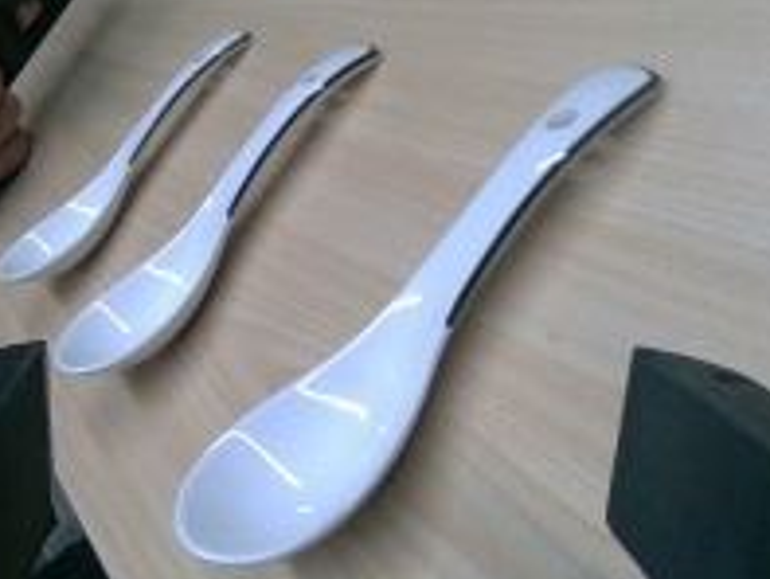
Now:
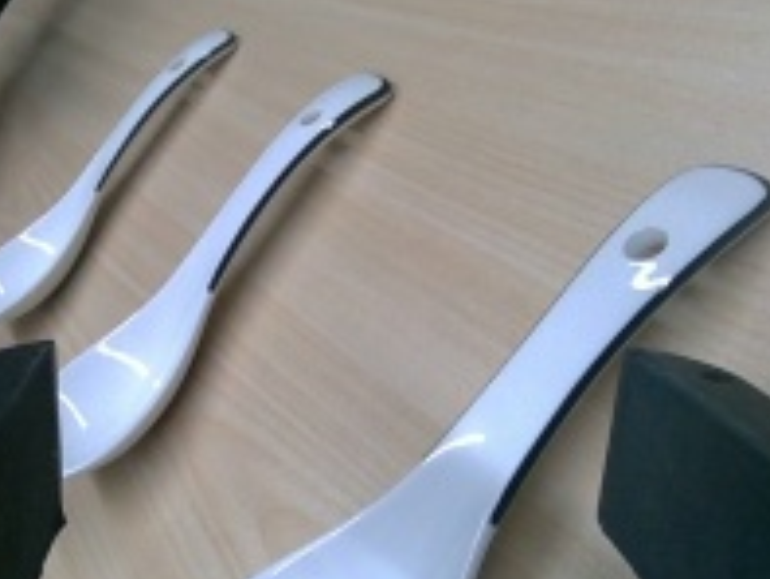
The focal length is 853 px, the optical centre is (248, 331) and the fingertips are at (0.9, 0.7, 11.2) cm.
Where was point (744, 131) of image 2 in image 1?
[641, 42]
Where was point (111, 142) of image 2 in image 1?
[141, 125]
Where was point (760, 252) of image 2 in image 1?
[647, 122]
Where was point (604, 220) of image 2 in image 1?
[535, 121]
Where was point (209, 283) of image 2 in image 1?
[226, 210]
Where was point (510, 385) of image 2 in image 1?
[453, 240]
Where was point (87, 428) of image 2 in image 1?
[129, 333]
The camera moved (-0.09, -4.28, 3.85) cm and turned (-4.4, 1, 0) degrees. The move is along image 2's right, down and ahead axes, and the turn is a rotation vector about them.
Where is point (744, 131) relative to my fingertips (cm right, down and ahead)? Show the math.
Match in image 1: (641, 42)
Lens distortion: small
With the camera's turn undone = (641, 42) rotated by (4.4, -1, 0) degrees = (634, -30)
Parallax in y = -30 − 131 = -161 px
Pixels from centre = -30 − 331 = -361 px
Depth = (focal length × move down − pixels from centre × move ahead) ÷ parallax = (853 × (-4.28) − (-361) × 3.85) ÷ (-161) = (-3650.84 − (-1389.85)) ÷ (-161) = -2260.99 ÷ (-161) = 14.0 cm
Right of the camera = (x − centre x) × depth ÷ focal length = (744 − 248) × 14.0 ÷ 853 = 8.1 cm
Down from the camera = (y − centre y) × depth ÷ focal length = (131 − 331) × 14.0 ÷ 853 = -3.3 cm
Offset = (right, down, depth) − fingertips = (8.1, -3.3, 14.0) − (0.9, 0.7, 11.2) = (7.2, -4.0, 2.8) cm
Is that point where the fingertips would close? no
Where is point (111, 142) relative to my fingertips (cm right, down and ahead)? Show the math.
Match in image 1: (141, 125)
Lens distortion: small
With the camera's turn undone = (141, 125) rotated by (4.4, -1, 0) degrees = (123, 54)
Parallax in y = 54 − 142 = -88 px
Pixels from centre = 54 − 331 = -277 px
Depth = (focal length × move down − pixels from centre × move ahead) ÷ parallax = (853 × (-4.28) − (-277) × 3.85) ÷ (-88) = (-3650.84 − (-1066.45)) ÷ (-88) = -2584.39 ÷ (-88) = 29.4 cm
Right of the camera = (x − centre x) × depth ÷ focal length = (111 − 248) × 29.4 ÷ 853 = -4.7 cm
Down from the camera = (y − centre y) × depth ÷ focal length = (142 − 331) × 29.4 ÷ 853 = -6.5 cm
Offset = (right, down, depth) − fingertips = (-4.7, -6.5, 29.4) − (0.9, 0.7, 11.2) = (-5.6, -7.2, 18.2) cm
Is that point where the fingertips would close? no
